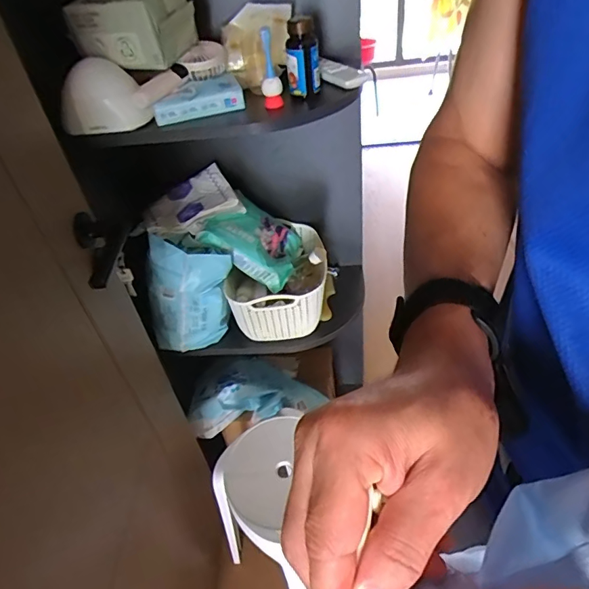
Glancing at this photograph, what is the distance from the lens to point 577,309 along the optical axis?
24.4 cm

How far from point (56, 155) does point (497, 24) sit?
684mm

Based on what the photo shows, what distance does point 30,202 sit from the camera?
2.499ft

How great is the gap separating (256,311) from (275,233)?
20.5cm

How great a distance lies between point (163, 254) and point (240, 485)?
505 millimetres

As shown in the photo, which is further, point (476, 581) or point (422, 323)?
point (422, 323)

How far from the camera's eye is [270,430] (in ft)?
3.347

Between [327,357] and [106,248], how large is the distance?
81.5 cm

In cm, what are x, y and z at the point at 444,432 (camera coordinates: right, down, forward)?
(6.3, 5.8, 18.9)

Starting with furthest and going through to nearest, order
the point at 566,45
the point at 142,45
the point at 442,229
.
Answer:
the point at 142,45 > the point at 442,229 > the point at 566,45

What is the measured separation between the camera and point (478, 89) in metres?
0.299

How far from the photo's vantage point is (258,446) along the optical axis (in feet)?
3.282

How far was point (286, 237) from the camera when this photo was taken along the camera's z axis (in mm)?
1081

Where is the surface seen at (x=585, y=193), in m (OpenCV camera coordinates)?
(0.144, -0.050, 0.224)

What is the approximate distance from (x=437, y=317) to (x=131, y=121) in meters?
0.615

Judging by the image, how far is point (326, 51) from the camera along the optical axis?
841 millimetres

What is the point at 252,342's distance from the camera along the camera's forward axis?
40.72 inches

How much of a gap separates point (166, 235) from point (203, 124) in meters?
0.297

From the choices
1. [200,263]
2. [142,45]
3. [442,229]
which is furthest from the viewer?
[200,263]

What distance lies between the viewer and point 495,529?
0.225 meters

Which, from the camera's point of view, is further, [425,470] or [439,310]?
[439,310]

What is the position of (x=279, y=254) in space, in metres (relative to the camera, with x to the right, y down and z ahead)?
(-0.035, -0.095, 1.079)
